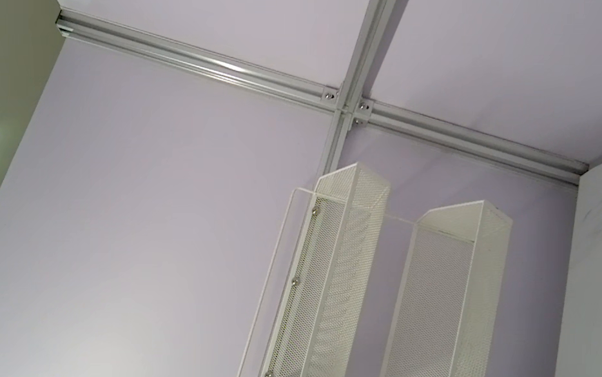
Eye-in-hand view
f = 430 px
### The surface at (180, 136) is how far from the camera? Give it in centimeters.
75.8

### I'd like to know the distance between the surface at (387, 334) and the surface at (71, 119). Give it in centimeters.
63.7

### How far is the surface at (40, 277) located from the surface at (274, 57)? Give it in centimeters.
51.6

